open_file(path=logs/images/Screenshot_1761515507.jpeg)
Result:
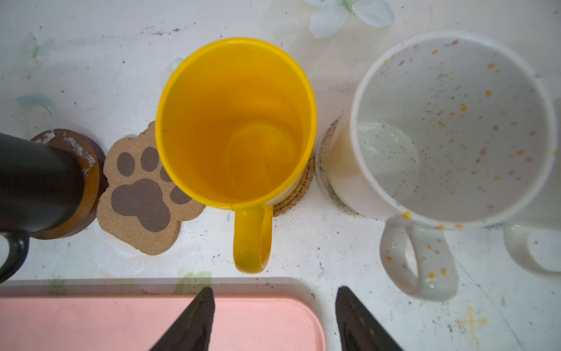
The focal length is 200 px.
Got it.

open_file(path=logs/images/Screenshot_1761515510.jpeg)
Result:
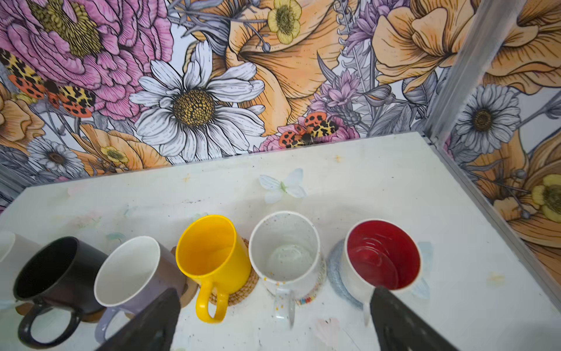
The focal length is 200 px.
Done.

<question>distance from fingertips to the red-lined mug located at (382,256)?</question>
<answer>0.265 metres</answer>
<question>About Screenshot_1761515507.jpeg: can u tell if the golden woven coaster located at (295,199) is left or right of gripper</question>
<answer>Right</answer>
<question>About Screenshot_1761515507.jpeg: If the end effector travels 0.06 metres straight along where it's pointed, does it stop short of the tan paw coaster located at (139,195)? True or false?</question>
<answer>True</answer>
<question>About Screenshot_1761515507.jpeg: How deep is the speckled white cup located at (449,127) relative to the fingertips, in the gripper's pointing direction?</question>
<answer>0.076 metres</answer>
